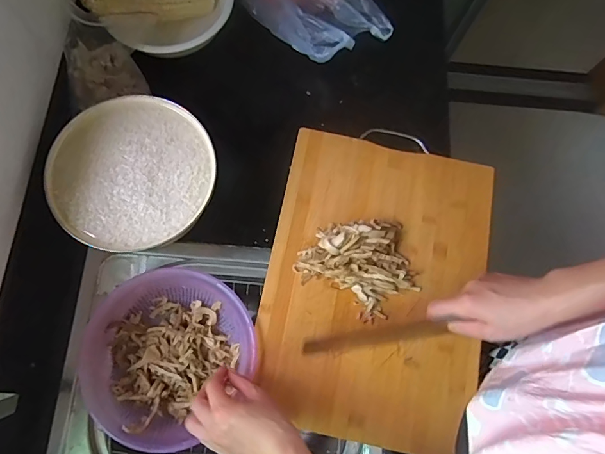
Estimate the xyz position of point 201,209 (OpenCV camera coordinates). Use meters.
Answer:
(-0.122, -0.021, 0.501)

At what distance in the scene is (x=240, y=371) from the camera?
1.772ft

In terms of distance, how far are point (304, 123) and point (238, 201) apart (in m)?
0.160

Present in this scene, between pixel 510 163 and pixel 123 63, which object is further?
pixel 510 163

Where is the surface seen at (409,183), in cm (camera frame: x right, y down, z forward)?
(14.7, -6.1, 60.4)

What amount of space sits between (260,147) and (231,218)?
12.4 centimetres

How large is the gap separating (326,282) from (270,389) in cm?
15.0

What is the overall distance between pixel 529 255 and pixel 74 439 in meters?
1.299

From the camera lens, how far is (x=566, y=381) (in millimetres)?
340

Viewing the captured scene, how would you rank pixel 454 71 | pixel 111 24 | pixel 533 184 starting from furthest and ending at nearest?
1. pixel 454 71
2. pixel 533 184
3. pixel 111 24

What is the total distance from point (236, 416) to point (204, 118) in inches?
16.82

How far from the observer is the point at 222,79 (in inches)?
25.52

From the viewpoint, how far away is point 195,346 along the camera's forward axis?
56.0 cm

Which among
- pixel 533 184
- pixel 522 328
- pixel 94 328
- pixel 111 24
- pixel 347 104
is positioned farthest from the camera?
pixel 533 184

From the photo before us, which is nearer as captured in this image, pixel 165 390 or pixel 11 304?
pixel 165 390

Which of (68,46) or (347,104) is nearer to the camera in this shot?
(68,46)

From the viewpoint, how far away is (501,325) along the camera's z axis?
0.453 metres

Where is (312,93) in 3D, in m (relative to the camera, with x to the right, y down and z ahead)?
(0.014, -0.205, 0.655)

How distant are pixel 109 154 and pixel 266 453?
37.9 cm

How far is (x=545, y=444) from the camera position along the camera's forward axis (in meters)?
0.319

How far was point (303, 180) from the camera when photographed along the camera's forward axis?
1.936ft

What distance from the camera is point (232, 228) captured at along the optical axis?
590 millimetres

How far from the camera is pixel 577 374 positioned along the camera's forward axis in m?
0.330
